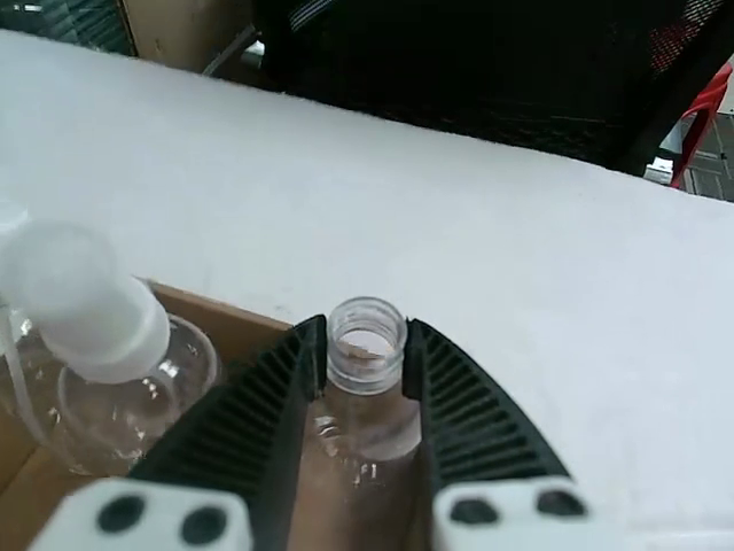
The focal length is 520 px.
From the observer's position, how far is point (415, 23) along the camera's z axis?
446 millimetres

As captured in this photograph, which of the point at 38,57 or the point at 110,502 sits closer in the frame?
the point at 110,502

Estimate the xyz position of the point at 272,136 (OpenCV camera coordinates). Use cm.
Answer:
(-8.3, -11.2, 41.5)

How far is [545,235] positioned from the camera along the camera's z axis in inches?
14.37

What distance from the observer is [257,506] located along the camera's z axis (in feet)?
0.27

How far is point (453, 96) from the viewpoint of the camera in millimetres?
488

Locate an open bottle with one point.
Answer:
(368,326)

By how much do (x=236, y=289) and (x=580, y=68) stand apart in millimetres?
340

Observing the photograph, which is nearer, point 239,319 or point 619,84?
point 239,319

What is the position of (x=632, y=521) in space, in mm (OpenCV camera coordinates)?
(115, 110, 232)

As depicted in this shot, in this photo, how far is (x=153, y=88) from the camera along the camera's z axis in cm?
44.3

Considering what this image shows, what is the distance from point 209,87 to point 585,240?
1.099ft

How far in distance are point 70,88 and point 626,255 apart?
0.46 m

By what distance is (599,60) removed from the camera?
1.400 feet

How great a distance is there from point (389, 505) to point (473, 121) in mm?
386

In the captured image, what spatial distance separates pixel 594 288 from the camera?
1.096 ft

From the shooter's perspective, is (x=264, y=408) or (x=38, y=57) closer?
(x=264, y=408)

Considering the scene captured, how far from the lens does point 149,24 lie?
1157 mm
